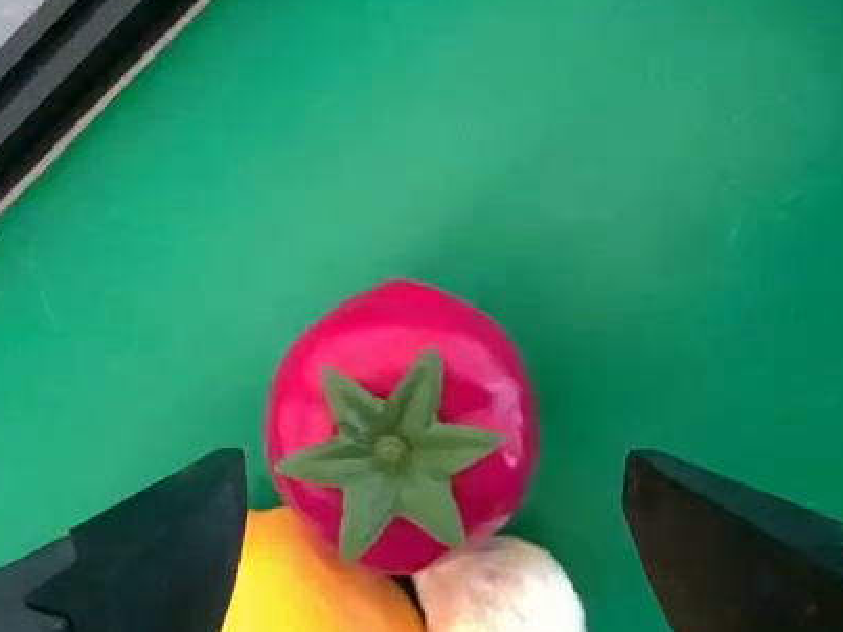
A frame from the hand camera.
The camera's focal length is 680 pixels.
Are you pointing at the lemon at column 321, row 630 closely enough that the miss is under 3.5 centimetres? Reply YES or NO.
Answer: NO
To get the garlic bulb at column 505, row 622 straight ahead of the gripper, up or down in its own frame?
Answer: down
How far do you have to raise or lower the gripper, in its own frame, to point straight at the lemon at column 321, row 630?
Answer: down by 61 millimetres
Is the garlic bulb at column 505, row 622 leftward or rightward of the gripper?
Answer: right
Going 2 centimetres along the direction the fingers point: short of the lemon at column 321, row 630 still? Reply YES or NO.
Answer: YES
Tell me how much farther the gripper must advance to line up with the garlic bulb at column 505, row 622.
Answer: approx. 40 millimetres
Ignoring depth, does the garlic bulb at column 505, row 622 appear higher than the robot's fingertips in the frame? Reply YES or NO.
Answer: NO
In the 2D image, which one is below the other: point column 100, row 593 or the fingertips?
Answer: point column 100, row 593
